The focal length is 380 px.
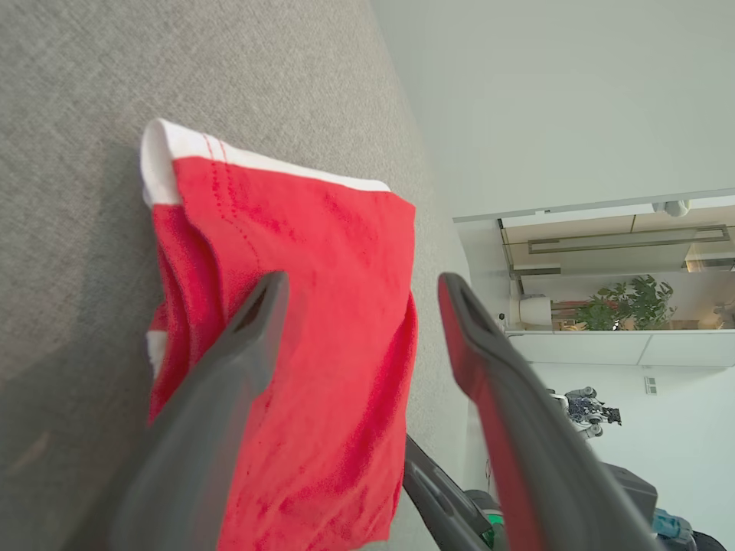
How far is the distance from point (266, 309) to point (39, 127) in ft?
0.237

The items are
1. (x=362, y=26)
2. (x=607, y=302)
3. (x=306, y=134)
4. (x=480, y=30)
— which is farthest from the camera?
(x=607, y=302)

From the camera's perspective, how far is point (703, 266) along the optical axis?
322.1cm

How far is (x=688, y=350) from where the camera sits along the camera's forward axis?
8.859 feet

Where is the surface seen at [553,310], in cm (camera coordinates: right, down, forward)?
(187.5, 35.0, 386.8)

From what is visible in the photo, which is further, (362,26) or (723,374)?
(723,374)

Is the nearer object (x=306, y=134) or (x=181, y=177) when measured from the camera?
(x=181, y=177)

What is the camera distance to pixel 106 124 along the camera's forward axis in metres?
0.099

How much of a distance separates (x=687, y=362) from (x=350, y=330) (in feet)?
11.834

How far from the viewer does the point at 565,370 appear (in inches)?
123.76

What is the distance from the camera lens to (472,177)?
83.3 centimetres

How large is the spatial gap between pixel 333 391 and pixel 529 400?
0.092 m

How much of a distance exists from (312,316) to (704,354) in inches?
139.96

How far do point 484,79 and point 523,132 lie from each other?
139 millimetres

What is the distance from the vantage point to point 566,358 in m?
3.131

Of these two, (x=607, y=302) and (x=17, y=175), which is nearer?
(x=17, y=175)

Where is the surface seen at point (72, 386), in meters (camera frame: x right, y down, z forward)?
(-0.081, 0.031, 0.098)

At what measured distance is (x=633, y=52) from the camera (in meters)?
0.564

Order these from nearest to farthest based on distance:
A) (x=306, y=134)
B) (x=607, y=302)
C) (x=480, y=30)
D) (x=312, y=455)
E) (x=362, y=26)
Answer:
(x=312, y=455)
(x=306, y=134)
(x=362, y=26)
(x=480, y=30)
(x=607, y=302)

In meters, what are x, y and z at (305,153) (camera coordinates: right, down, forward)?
(-0.031, -0.060, 0.183)

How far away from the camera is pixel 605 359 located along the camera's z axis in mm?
2998

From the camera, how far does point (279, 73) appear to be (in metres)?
0.165

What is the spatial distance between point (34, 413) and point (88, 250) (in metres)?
0.044
